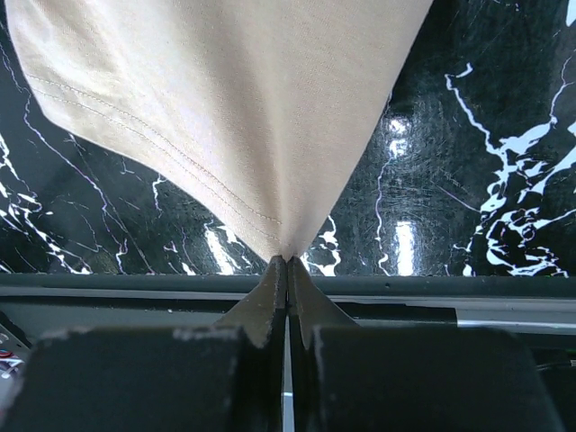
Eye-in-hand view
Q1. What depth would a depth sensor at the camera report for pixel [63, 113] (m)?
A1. Approximately 0.193 m

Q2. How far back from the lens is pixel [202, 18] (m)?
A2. Approximately 0.145 m

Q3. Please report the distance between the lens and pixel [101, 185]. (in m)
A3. Approximately 0.227 m

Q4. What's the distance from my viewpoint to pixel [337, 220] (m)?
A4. Approximately 0.206 m

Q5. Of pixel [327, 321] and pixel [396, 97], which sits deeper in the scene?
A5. Pixel [396, 97]

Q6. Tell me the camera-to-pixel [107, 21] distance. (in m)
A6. Approximately 0.155 m

